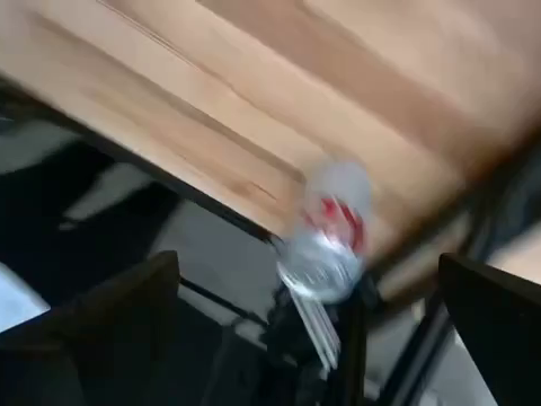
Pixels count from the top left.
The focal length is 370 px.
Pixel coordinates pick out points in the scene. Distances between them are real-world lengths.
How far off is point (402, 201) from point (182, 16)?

Just about 256 millimetres.

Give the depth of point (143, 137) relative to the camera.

It's roughly 391 millimetres from the lens.

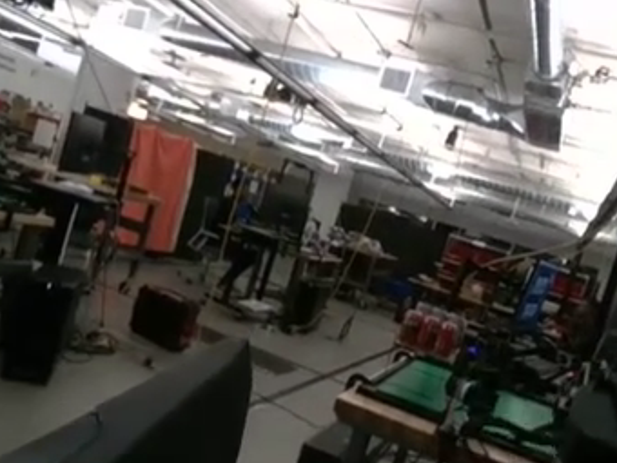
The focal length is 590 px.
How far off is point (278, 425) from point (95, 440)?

Just about 3902 millimetres.

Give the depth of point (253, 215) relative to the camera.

It's roughly 6143 millimetres from the lens.

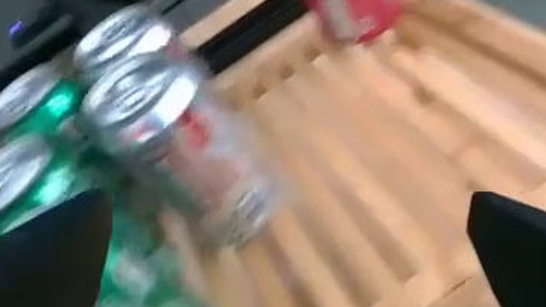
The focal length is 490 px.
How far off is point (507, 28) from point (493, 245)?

Just about 276 millimetres.

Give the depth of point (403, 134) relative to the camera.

It's roughly 314 millimetres from the lens.

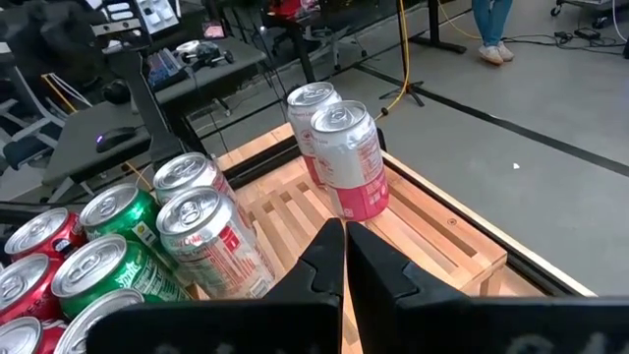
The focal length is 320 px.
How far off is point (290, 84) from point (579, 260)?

Just about 2735 millimetres.

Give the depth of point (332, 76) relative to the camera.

It's roughly 3303 millimetres from the lens.

